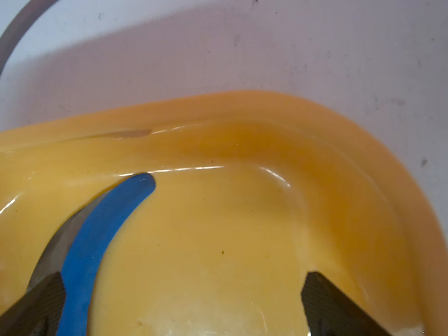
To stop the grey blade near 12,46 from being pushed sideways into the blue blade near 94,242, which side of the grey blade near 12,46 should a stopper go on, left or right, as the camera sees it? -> Right.
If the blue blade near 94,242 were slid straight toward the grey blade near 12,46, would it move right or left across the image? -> Left.
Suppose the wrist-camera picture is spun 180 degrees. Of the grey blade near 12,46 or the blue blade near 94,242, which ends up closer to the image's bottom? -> The grey blade.
